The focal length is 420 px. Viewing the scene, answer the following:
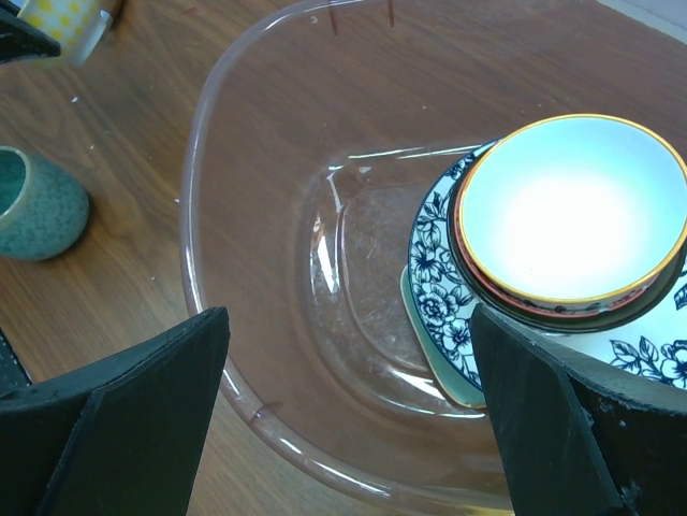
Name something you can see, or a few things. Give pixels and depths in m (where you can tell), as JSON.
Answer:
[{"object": "red bowl", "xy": [569, 211], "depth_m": 0.243}, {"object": "mint dish", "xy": [444, 364]}, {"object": "blue-patterned plate", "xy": [440, 269], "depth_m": 0.312}]

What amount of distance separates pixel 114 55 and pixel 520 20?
50.6 centimetres

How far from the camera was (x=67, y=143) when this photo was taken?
0.51 m

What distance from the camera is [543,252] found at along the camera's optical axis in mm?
233

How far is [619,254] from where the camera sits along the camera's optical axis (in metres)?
0.22

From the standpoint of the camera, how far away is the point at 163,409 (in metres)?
0.10

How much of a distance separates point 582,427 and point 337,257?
1.093 ft

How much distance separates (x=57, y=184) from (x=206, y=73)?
214 mm

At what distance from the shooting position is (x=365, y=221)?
411 millimetres

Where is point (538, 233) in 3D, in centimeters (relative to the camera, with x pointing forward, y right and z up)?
(24.1, 10.7, 1.8)

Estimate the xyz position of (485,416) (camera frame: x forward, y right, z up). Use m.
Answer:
(0.338, 0.107, -0.122)

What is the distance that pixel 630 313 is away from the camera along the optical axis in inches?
8.52

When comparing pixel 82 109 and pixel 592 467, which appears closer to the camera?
pixel 592 467

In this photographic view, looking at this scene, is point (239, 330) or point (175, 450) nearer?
point (175, 450)

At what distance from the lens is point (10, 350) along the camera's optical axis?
42.9 cm

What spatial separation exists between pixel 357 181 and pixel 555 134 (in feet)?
0.70

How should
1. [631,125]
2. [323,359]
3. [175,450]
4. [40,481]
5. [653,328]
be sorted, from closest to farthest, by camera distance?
[40,481]
[175,450]
[631,125]
[653,328]
[323,359]

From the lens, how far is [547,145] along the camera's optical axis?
248 millimetres
